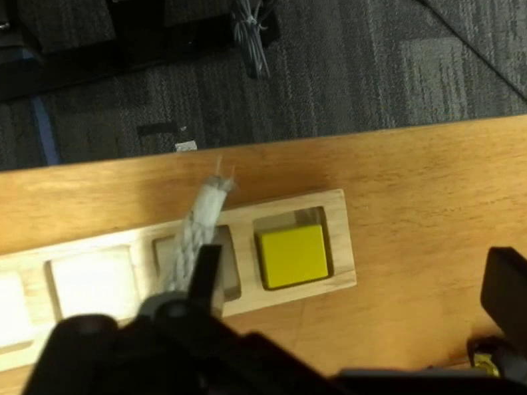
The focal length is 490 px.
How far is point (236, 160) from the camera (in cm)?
25.6
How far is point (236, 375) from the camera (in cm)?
8.7
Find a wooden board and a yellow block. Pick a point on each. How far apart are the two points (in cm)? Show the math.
Wooden board: at (47, 277), depth ≈ 23.6 cm
Yellow block: at (293, 254), depth ≈ 24.8 cm
Difference in the image plane ≈ 12.0 cm
Depth difference = 24.8 − 23.6 = 1.2 cm
Total distance = √(difference in the image plane² + depth difference²) = √(12.0² + 1.2²) = 12.1 cm
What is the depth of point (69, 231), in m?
0.243
